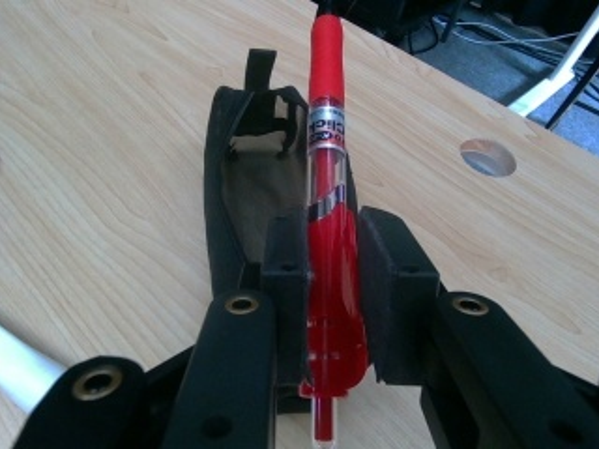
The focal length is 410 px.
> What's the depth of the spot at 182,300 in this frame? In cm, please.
24.3 centimetres
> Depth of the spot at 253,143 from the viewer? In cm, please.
31.7 centimetres
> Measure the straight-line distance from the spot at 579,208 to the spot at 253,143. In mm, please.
267 millimetres
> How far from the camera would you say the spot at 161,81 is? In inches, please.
14.6 inches
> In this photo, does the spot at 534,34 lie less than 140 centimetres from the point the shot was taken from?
No
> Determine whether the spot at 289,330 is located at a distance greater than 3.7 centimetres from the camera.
Yes
